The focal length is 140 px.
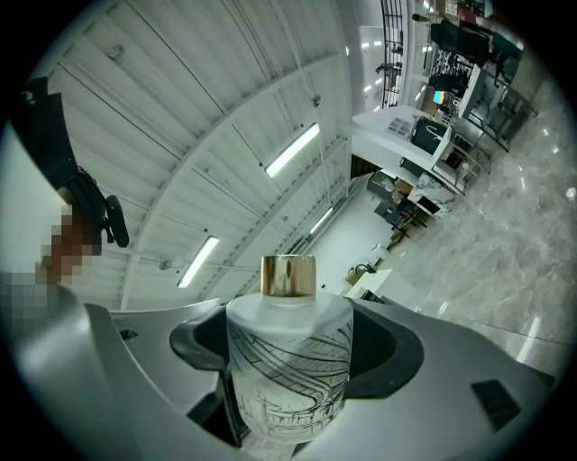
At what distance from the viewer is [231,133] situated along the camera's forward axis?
1447mm

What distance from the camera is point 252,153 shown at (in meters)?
1.866

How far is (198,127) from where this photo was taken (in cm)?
113.4

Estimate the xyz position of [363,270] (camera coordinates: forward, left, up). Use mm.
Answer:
(4425, -2558, -1326)

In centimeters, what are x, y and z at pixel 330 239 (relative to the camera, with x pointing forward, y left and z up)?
(543.9, -158.5, -24.1)

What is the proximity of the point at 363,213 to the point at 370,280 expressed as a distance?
397.8cm

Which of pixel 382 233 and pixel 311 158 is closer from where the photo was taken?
pixel 311 158

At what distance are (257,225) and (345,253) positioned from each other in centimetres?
365.0

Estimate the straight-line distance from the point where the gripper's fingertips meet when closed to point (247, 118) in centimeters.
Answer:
213.8

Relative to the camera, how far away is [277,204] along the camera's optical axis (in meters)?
3.007

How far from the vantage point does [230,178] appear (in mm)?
1881

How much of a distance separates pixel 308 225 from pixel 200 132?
398.0 cm

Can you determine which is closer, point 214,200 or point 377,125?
point 214,200

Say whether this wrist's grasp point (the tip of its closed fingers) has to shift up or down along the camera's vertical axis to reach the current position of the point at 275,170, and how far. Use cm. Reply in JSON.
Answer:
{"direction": "up", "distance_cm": 101.5}

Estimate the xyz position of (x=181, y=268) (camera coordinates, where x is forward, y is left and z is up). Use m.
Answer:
(2.169, 2.110, -0.685)

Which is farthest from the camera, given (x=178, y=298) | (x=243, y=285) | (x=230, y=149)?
(x=243, y=285)

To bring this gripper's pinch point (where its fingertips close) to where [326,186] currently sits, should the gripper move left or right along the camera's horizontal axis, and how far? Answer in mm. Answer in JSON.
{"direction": "right", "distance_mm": 1114}

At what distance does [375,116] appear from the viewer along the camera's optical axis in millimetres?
3187

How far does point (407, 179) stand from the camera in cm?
262.9

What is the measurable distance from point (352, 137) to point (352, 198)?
284.6 cm

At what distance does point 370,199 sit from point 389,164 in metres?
2.585

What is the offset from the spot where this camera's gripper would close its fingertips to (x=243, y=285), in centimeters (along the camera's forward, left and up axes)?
(454.5, 172.7, -187.2)

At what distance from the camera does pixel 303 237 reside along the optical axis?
202.55 inches

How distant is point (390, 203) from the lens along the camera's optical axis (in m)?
3.691

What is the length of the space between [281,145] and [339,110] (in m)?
1.728

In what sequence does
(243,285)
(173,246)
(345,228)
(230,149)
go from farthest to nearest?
(345,228), (243,285), (173,246), (230,149)

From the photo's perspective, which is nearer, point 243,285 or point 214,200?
point 214,200
